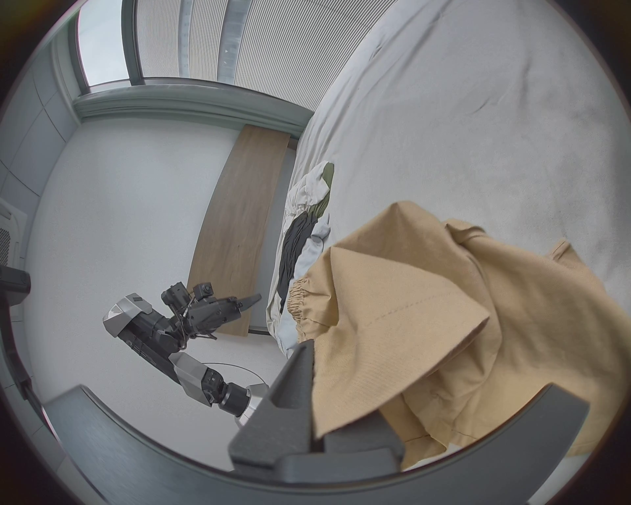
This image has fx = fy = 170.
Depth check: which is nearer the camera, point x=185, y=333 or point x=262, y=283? point x=185, y=333
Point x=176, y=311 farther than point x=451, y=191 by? 13.1 cm
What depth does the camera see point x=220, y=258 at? 91.1 cm
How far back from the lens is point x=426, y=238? 12.1 cm
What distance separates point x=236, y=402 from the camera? 32.3 cm
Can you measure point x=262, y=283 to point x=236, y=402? 70.0 cm
